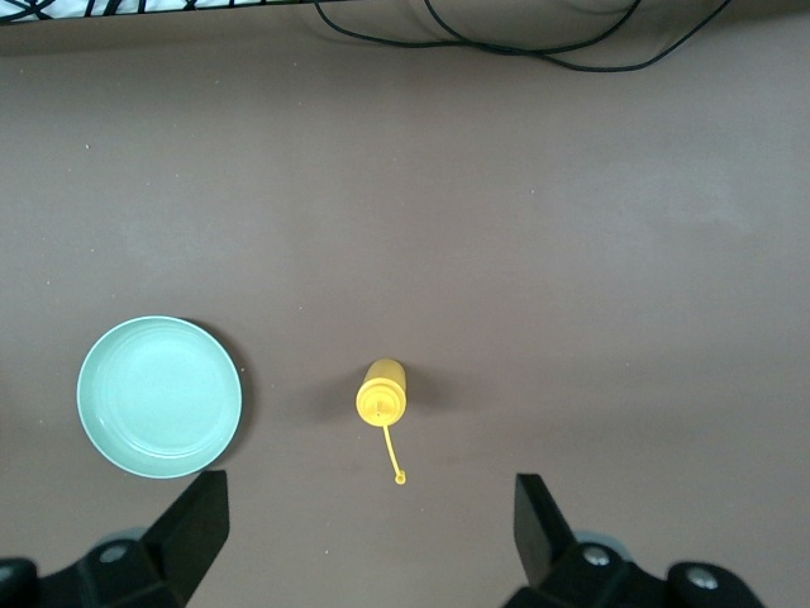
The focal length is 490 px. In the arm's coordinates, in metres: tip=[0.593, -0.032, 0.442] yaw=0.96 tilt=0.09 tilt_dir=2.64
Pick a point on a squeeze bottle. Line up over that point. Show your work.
Squeeze bottle: pixel (382, 393)
Spot straight below the gripper: (400, 345)
Error right in the picture ≈ -0.014 m
Error up in the picture ≈ -0.029 m
Picture right, in the arm's axes = (cos(yaw), sin(yaw)) = (cos(0.96), sin(0.96)) = (0.574, 0.819)
Picture up, in the arm's axes = (-sin(yaw), cos(yaw)) = (-0.819, 0.574)
Move = error right · picture right + error up · picture up = -0.014 · (0.574, 0.819) + (-0.029) · (-0.819, 0.574) = (0.016, -0.028) m
Goal = tip + move = (0.593, -0.032) + (0.016, -0.028) = (0.609, -0.060) m
Distance to move = √(0.016² + (-0.028)²) = 0.032 m
Lined up before the move (within 0.02 m)? 0.032 ≥ 0.02, so no
